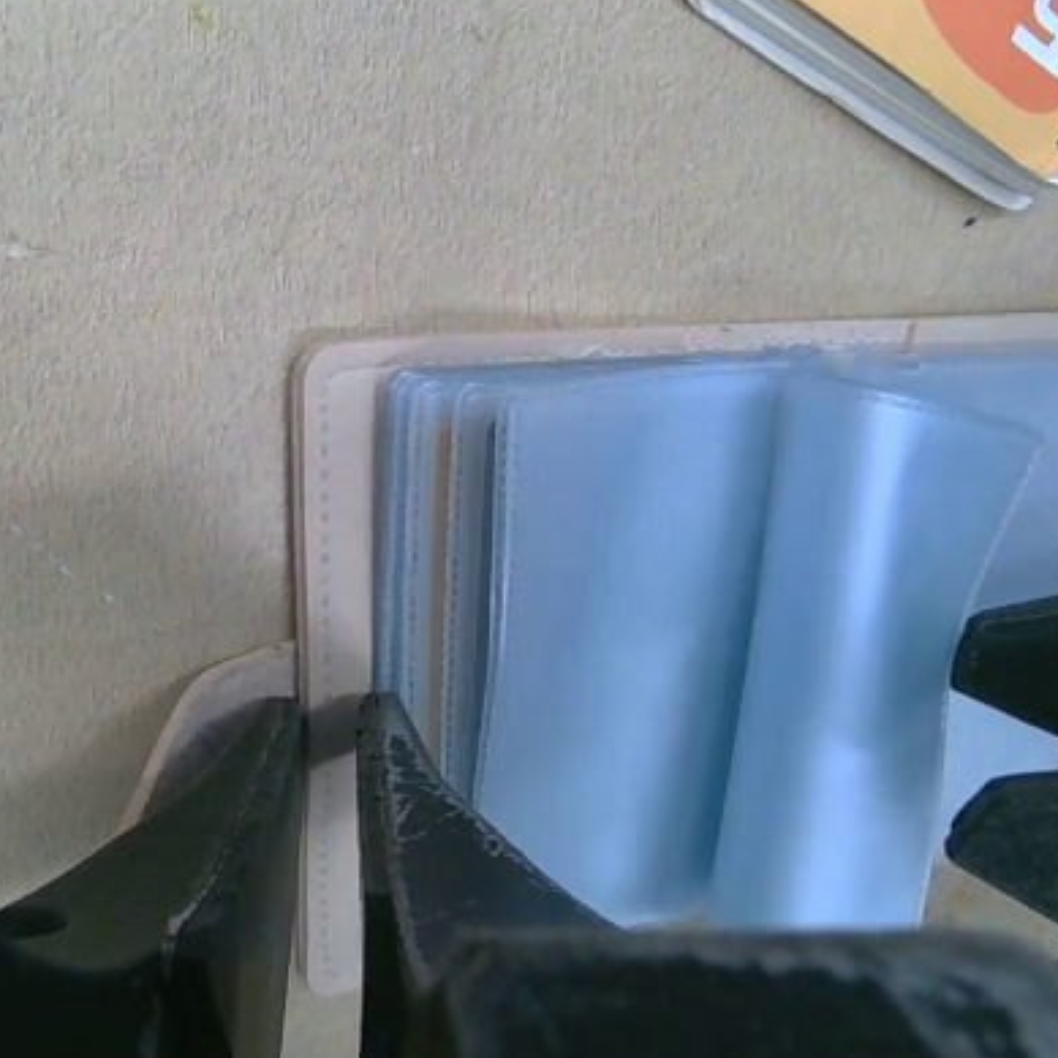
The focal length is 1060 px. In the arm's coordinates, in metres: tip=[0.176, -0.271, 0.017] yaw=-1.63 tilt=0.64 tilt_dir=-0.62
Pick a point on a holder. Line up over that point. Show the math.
Holder: pixel (316, 558)
Spot straight below the gripper: (326, 712)
Offset right in the image ≈ -0.001 m
Offset up in the image ≈ 0.023 m
Image right, in the arm's axes = (cos(yaw), sin(yaw)) = (cos(-1.63), sin(-1.63)) = (-0.059, -0.998)
Image up, in the arm's axes = (-sin(yaw), cos(yaw)) = (0.998, -0.059)
Move = offset right × image right + offset up × image up = -0.001 × (-0.059, -0.998) + 0.023 × (0.998, -0.059) = (0.023, 0.000) m
New position = tip + move = (0.176, -0.271) + (0.023, 0.000) = (0.199, -0.271) m
Distance to move = √(0.023² + 0.000²) = 0.023 m
Lined up already (within 0.02 m)? 0.023 ≥ 0.02, so no
